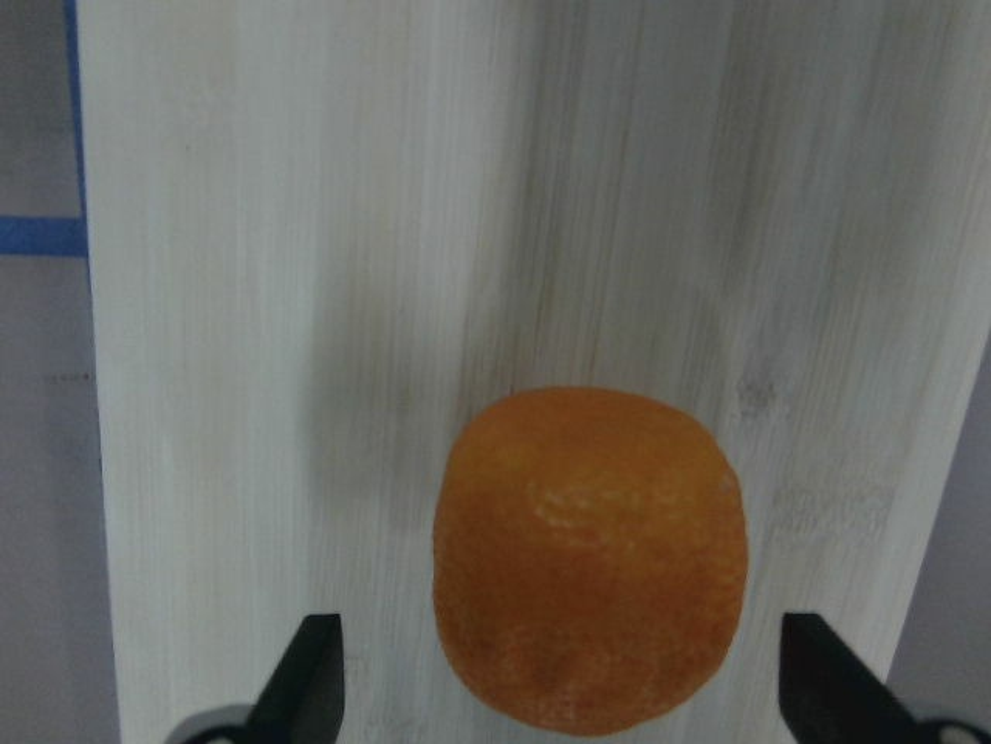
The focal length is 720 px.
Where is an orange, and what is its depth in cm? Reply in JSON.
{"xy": [590, 530], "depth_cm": 13.5}
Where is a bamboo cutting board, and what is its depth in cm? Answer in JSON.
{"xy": [377, 217], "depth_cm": 17.7}
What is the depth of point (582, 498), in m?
0.137
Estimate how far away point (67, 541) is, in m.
0.202
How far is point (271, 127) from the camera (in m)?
0.169
